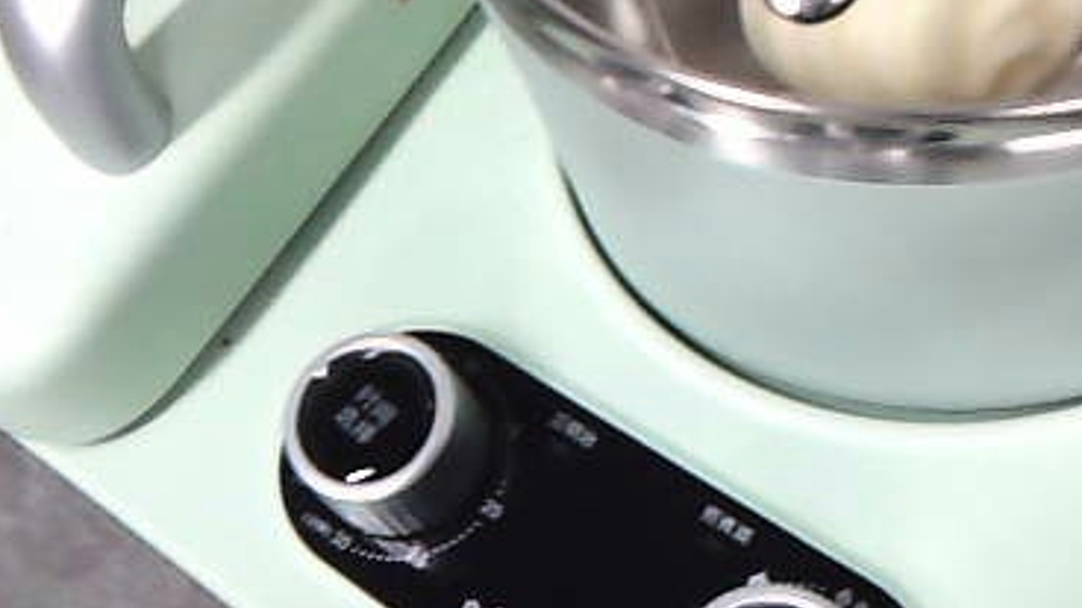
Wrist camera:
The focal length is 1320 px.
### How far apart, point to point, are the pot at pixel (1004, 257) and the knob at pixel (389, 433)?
Straight-line distance, the pot at pixel (1004, 257) to the knob at pixel (389, 433): 0.106 metres.

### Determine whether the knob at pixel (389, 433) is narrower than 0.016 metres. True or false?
False

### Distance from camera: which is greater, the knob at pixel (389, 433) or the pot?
For the knob at pixel (389, 433) versus the pot, the deeper object is the knob.

